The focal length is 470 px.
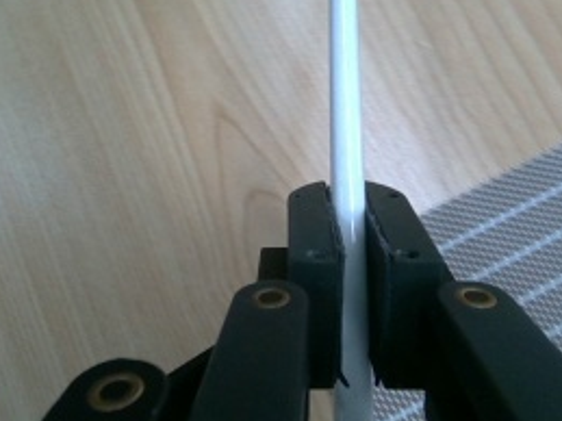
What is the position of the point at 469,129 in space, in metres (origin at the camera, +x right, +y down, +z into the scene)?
(0.063, -0.027, 0.155)

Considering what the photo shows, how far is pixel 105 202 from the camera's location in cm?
15.3

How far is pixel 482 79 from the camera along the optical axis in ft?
0.516

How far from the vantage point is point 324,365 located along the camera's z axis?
79 mm

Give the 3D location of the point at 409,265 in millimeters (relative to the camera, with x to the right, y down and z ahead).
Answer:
(20, 9, 74)

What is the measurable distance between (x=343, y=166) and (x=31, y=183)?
109mm

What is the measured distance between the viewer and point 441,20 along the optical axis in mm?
161

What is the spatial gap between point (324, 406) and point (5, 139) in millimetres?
130

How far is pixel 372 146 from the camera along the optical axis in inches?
6.08

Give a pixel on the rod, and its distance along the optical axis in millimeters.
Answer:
(343,66), 105 millimeters

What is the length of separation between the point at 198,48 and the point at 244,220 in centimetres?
6.1

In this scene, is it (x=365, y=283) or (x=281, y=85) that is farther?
(x=281, y=85)

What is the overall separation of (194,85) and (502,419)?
0.448ft

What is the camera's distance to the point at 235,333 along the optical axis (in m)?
0.065

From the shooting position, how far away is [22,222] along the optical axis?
15.2 centimetres

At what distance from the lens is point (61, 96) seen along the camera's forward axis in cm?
15.9

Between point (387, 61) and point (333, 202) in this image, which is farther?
point (387, 61)
